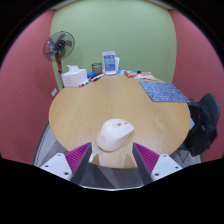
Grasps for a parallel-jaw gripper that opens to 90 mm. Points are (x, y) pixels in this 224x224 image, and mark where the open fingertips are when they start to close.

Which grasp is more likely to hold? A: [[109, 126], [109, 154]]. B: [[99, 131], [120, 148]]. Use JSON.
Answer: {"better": "B", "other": "finger_hits_object"}

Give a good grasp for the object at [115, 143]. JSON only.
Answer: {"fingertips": [[98, 131], [124, 145]]}

